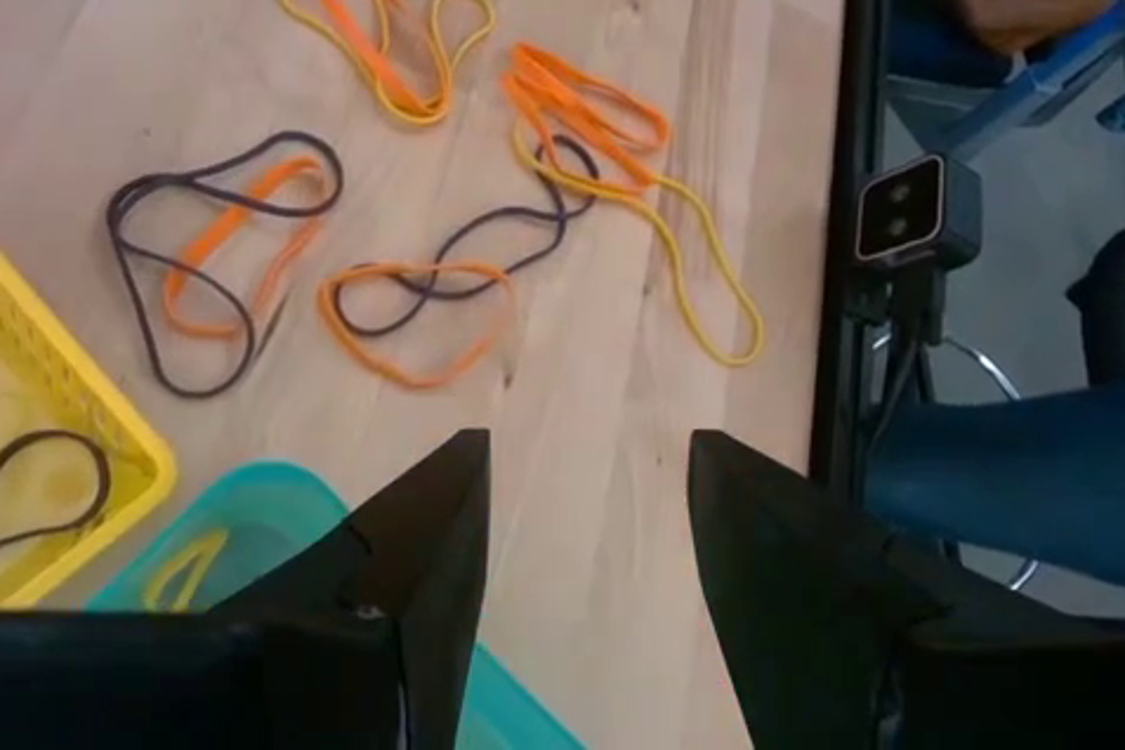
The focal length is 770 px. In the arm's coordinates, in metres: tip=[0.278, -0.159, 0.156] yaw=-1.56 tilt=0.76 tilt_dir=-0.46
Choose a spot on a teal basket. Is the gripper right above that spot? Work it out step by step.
Teal basket: pixel (267, 510)
Spot straight below the gripper: (336, 531)
Error right in the picture ≈ -0.025 m
Error up in the picture ≈ 0.004 m
Picture right, in the arm's axes = (cos(yaw), sin(yaw)) = (cos(-1.56), sin(-1.56)) = (0.011, -1.000)
Picture up, in the arm's axes = (-sin(yaw), cos(yaw)) = (1.000, 0.011)
Move = error right * picture right + error up * picture up = -0.025 * (0.011, -1.000) + 0.004 * (1.000, 0.011) = (0.004, 0.025) m
Goal = tip + move = (0.278, -0.159) + (0.004, 0.025) = (0.282, -0.134) m
Length of the move = sqrt(0.004^2 + 0.025^2) = 0.025 m
Lined up (within 0.02 m)? 0.025 >= 0.02, so no
